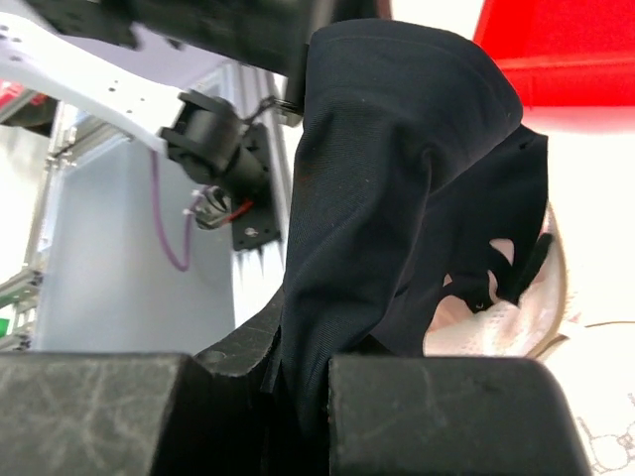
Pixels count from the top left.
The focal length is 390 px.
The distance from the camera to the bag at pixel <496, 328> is 0.324 meters.
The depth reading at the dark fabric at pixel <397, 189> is 0.085 meters.
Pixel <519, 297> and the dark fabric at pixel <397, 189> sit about 0.284 meters from each other.
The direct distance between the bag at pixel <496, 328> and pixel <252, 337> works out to 0.291 meters.
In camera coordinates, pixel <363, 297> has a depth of 0.085 meters.
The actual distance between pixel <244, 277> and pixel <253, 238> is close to 0.050 meters.
